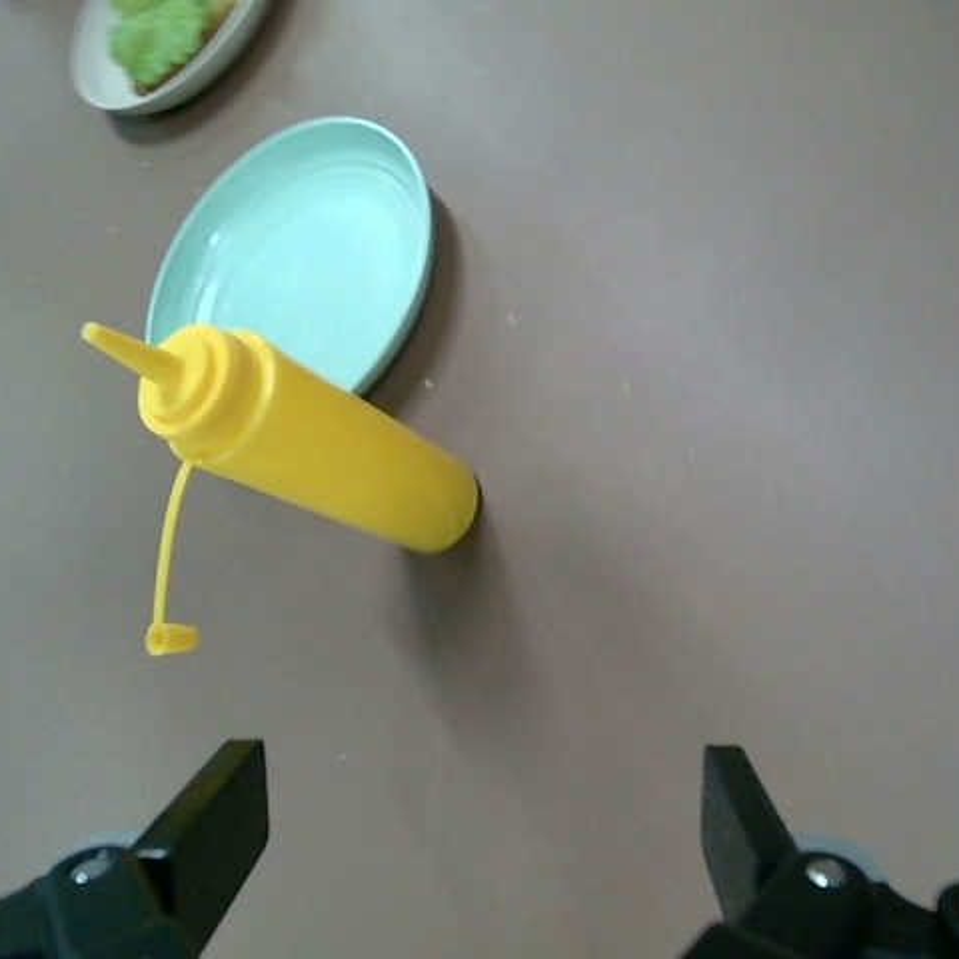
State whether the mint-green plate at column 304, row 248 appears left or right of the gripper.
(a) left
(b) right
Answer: a
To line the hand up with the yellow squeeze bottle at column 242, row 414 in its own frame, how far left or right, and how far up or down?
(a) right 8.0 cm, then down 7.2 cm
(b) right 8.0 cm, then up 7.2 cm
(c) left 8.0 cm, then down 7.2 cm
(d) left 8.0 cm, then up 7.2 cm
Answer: d
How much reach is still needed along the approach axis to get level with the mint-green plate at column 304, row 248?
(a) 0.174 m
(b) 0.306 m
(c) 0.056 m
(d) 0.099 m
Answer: b
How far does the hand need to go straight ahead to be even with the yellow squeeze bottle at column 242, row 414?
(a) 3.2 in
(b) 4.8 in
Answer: a
